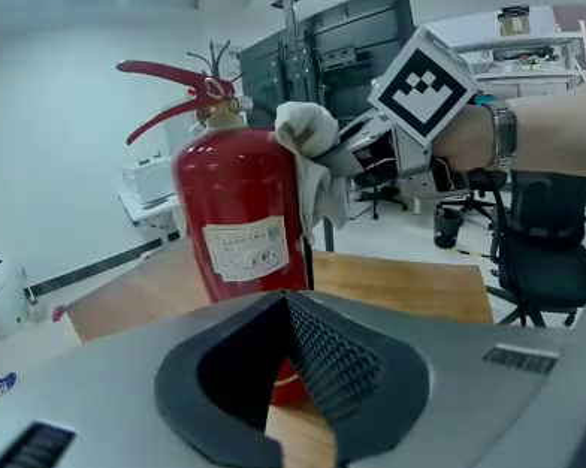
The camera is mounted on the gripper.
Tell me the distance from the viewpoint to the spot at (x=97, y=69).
around 1.33 meters
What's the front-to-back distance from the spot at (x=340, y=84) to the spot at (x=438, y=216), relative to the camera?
around 0.80 meters
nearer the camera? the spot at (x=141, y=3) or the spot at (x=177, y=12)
the spot at (x=141, y=3)
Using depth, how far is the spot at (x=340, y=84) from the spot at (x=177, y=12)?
around 2.45 meters
